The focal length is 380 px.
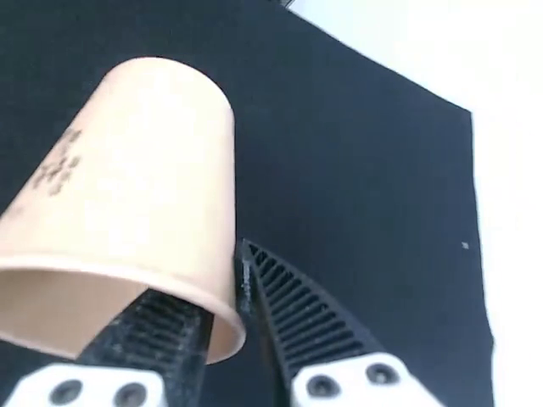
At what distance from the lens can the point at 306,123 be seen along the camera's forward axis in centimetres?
36.0

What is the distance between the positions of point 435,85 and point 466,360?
1.171ft

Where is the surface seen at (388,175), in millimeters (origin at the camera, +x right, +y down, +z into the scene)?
(119, -30, 411)

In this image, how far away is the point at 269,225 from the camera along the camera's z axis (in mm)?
310

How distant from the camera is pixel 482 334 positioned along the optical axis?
437 millimetres

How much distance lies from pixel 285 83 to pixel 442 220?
0.245 meters

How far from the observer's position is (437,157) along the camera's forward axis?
473 millimetres

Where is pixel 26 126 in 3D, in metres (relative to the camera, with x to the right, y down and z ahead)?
(-0.150, -0.046, 0.229)

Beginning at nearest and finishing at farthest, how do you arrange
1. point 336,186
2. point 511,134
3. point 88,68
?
point 88,68
point 336,186
point 511,134

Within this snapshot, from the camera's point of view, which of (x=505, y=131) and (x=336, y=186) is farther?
(x=505, y=131)

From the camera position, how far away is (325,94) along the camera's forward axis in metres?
0.385

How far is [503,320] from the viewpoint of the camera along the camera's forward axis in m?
0.460

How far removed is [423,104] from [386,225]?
0.623 ft

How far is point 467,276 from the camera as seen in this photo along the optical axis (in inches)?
17.66

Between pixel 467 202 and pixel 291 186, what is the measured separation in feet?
0.904

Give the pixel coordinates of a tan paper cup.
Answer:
[128, 204]

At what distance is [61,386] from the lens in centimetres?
7.4

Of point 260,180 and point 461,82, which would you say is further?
point 461,82
